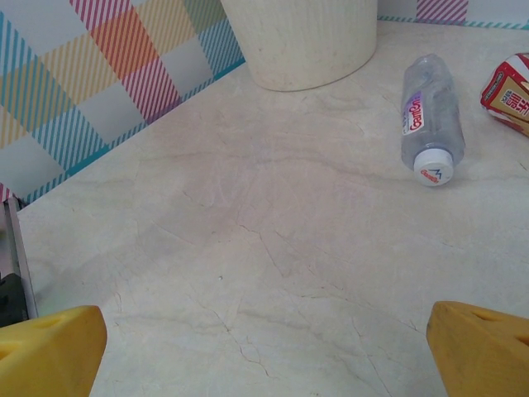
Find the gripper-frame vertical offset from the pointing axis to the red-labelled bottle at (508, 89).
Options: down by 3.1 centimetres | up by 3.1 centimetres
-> up by 3.1 centimetres
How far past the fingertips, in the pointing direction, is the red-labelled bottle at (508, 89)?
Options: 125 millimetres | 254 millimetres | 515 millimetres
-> 254 millimetres
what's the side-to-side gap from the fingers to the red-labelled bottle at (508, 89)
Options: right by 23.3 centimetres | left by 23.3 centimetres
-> right by 23.3 centimetres
